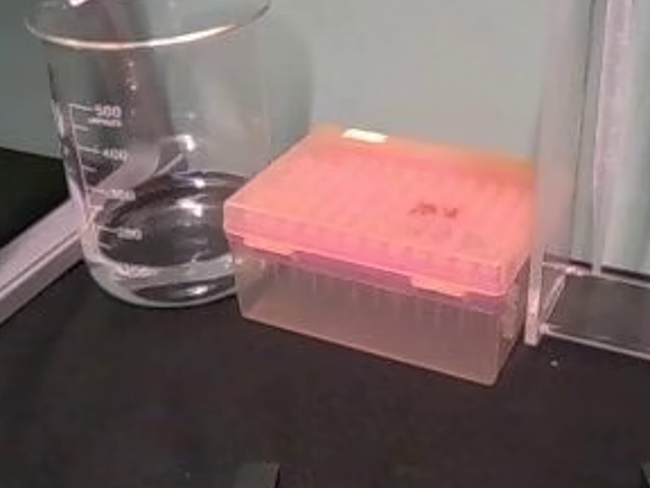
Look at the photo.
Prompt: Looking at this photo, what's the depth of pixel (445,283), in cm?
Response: 31.3 cm

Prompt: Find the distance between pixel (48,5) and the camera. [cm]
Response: 37.0 cm

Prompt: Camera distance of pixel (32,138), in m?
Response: 0.519 m

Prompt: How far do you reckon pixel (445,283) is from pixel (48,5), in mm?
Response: 198 mm

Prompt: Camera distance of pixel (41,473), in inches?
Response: 12.1 in

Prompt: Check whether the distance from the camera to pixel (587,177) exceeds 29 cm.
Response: Yep

